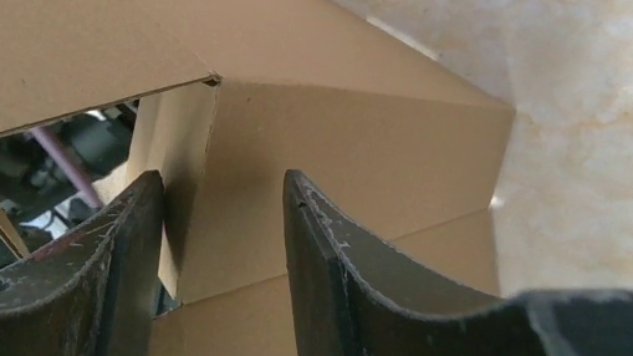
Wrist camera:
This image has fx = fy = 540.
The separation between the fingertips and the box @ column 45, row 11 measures sixty-four millimetres.
